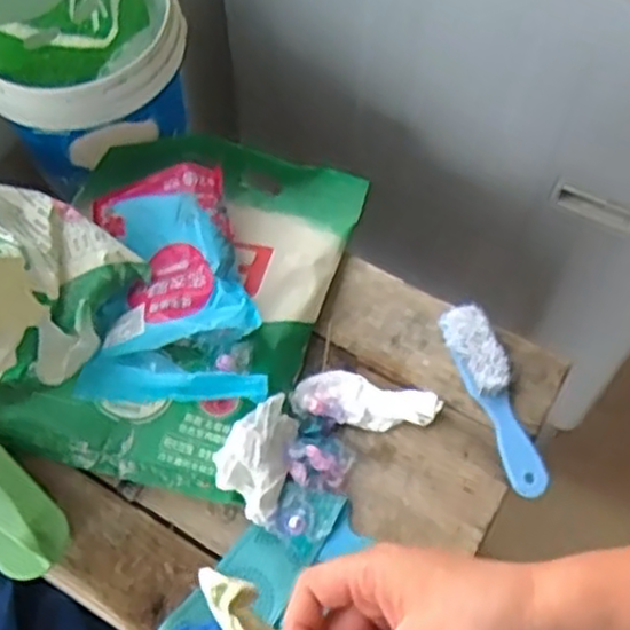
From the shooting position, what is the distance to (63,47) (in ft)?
2.15

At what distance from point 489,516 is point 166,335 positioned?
0.939 ft

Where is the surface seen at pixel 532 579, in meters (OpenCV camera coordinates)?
(0.098, 0.120, 0.392)

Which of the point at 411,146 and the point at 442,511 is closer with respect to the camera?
the point at 442,511

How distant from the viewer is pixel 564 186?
0.84 meters

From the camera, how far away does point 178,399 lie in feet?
2.12

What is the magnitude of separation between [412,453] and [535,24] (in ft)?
1.21

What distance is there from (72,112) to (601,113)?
0.45 metres

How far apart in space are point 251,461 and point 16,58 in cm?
34.9

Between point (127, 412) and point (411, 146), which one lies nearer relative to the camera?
point (127, 412)

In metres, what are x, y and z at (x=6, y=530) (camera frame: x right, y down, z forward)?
(-0.216, 0.151, 0.595)

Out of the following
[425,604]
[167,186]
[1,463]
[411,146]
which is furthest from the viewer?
[411,146]

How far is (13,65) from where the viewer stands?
2.065 feet

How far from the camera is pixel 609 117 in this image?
29.47 inches

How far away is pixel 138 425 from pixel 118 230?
0.17 metres

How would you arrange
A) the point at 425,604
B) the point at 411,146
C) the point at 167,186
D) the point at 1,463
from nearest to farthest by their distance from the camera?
1. the point at 425,604
2. the point at 1,463
3. the point at 167,186
4. the point at 411,146

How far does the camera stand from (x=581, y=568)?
1.279 ft

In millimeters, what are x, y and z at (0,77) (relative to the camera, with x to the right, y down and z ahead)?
(-240, -181, 636)

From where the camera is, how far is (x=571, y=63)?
720mm

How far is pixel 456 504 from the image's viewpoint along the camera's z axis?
0.67 m

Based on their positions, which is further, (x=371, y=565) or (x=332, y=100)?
(x=332, y=100)

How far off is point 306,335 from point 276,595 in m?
0.21

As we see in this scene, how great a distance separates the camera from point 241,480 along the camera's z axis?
0.63 meters
